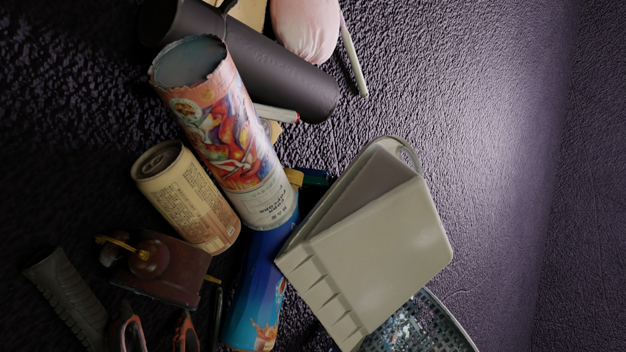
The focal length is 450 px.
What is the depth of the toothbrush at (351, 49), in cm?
66.1
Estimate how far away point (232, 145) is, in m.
0.404
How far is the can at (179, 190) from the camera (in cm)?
44.2
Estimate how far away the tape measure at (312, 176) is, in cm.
59.5
